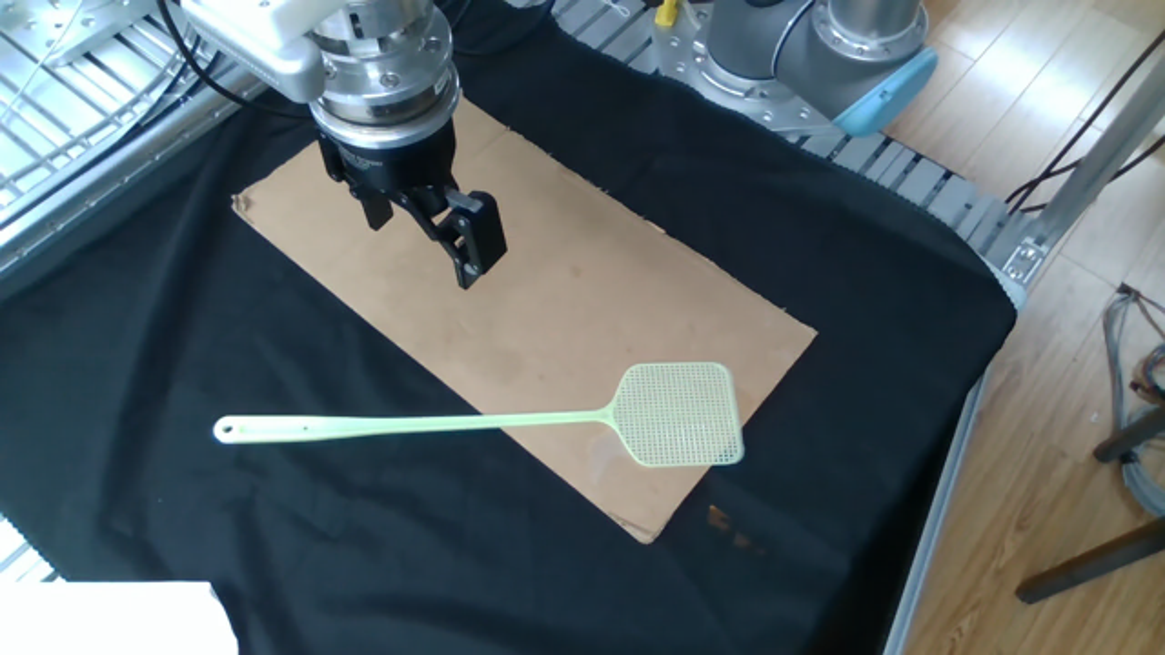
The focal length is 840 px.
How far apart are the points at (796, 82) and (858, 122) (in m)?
0.086
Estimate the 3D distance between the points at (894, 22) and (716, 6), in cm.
23.6
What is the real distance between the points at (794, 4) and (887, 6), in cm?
13.9
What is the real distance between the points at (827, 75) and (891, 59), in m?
0.067
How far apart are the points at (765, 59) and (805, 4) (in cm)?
7.1
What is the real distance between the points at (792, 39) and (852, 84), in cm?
8.6
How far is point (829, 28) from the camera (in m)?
0.837
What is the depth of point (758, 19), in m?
0.915
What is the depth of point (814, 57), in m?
0.875
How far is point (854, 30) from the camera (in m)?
0.812
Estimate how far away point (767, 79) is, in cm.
99.1
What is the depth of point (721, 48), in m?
0.981
